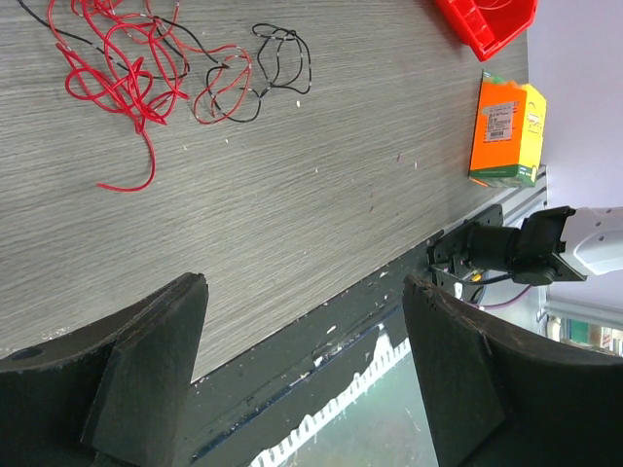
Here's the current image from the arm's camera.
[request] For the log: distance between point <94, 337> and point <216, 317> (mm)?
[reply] 228 mm
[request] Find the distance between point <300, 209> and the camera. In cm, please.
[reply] 35.1 cm.
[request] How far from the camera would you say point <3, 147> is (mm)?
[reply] Point <3, 147> sits about 210 mm away.
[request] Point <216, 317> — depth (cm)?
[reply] The depth is 30.6 cm.
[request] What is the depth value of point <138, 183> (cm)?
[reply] Around 25.8 cm.
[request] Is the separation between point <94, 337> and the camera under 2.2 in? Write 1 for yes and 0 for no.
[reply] 0
